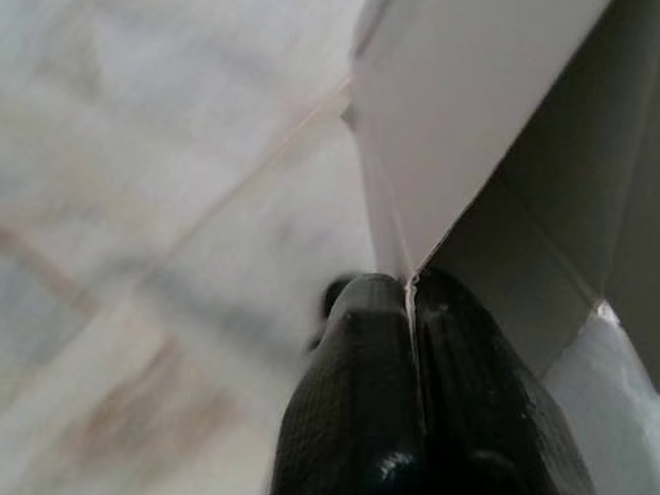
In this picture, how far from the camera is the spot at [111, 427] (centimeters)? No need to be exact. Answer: The camera is 65 cm from the spot at [111, 427].
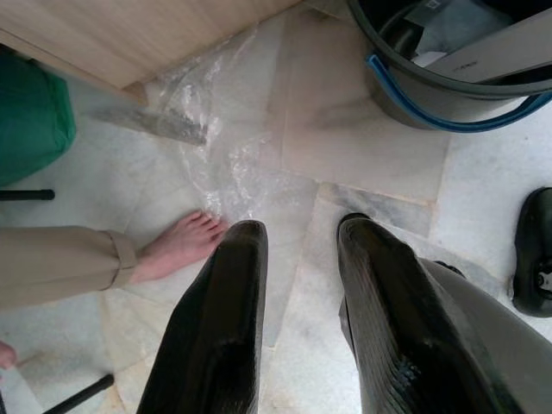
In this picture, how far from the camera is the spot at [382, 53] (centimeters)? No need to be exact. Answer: The camera is 33 cm from the spot at [382, 53].
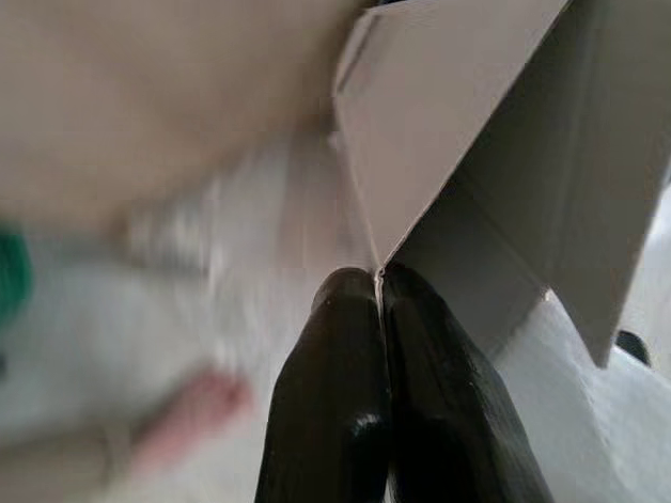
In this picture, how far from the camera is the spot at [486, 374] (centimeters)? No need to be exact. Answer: The camera is 6 cm from the spot at [486, 374].
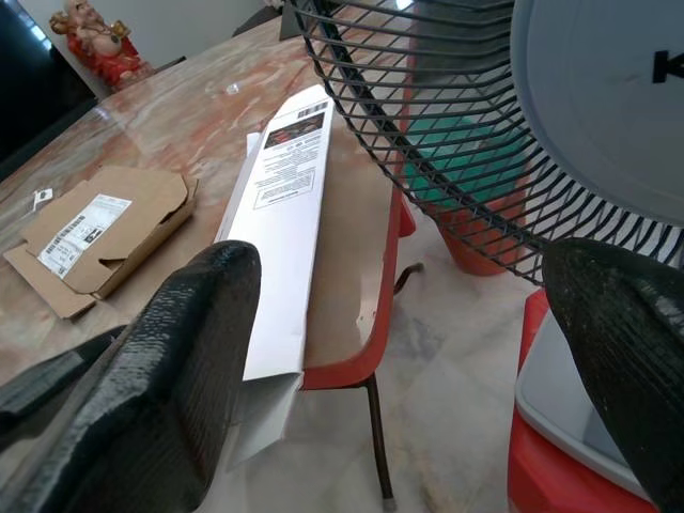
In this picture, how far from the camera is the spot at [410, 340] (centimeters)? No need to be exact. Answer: The camera is 105 cm from the spot at [410, 340].
